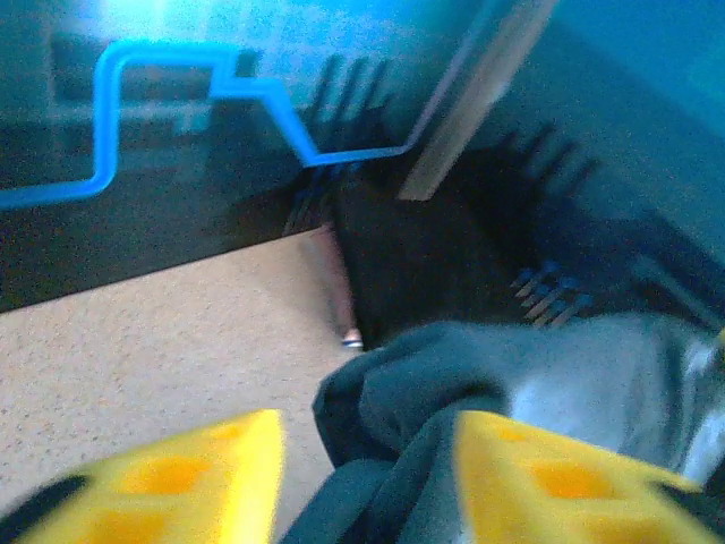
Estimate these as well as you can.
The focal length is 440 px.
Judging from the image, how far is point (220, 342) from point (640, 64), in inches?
around 25.3 in

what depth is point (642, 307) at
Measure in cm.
around 64.1 cm

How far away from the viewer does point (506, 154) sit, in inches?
around 28.5 in

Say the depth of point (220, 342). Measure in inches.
around 21.0 in

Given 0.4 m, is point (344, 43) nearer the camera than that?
no

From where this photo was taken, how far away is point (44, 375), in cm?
around 42.9 cm

